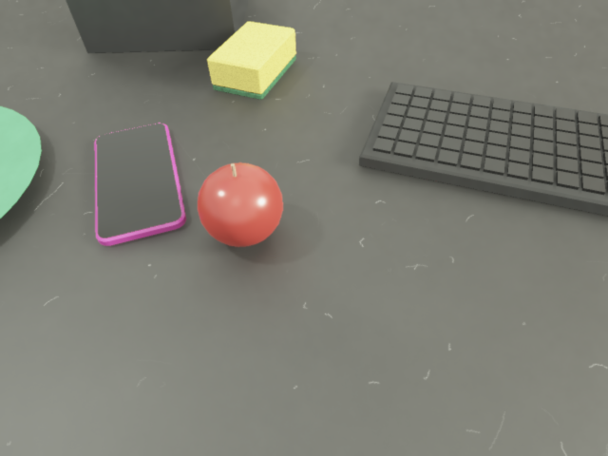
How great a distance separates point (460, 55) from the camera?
1.757 feet

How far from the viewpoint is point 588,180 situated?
362mm

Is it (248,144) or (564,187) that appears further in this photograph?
(248,144)

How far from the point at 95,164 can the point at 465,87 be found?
0.387 m

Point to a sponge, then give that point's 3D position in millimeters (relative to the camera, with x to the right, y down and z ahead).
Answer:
(253, 60), at (-53, -176, 469)

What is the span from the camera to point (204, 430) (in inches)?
10.20

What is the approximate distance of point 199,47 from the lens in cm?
56.3

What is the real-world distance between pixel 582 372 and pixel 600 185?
0.162 meters

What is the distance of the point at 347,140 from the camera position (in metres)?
0.435

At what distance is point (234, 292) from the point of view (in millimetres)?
322

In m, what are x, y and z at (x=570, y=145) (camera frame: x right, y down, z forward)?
(0.233, -0.072, 0.391)

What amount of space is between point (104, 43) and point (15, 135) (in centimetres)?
18.9

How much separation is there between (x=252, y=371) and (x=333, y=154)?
220 millimetres

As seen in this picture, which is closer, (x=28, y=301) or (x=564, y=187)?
(x=28, y=301)

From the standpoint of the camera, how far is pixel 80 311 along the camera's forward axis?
0.316 m

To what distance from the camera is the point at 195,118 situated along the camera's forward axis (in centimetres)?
46.8

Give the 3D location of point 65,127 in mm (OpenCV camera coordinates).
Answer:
(-248, -104, 464)
